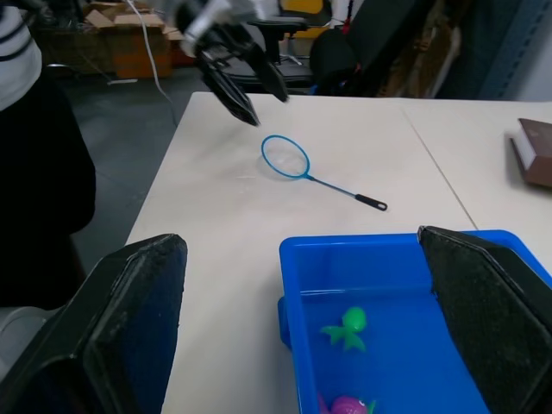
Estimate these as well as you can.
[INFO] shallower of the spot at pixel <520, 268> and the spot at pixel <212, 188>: the spot at pixel <520, 268>
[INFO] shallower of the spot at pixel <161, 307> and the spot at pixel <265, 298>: the spot at pixel <161, 307>
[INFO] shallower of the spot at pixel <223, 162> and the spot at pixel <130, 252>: the spot at pixel <130, 252>
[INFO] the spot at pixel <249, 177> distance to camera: 43.5 cm
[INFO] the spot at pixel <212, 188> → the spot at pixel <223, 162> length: 5.5 cm
